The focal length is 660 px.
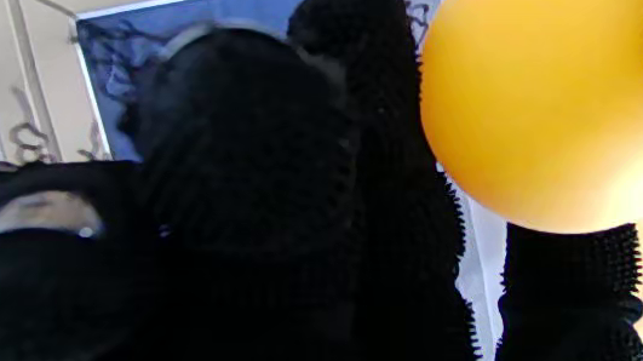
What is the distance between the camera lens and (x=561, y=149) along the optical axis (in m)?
0.095

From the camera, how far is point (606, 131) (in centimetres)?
9.2

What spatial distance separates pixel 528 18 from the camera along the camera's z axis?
0.093m

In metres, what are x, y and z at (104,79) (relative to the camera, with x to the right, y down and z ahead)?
(-0.141, -0.068, 0.453)

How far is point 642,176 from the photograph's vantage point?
0.314 ft

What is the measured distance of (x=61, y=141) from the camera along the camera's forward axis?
458mm

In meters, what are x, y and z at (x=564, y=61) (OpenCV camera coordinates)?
(0.035, -0.017, 0.091)

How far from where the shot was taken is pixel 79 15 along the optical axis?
0.443 meters

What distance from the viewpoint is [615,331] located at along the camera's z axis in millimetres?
118

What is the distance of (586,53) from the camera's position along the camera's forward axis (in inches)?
3.53

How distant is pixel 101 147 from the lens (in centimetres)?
46.0

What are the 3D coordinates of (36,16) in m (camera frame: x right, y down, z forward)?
(-0.180, -0.107, 0.441)
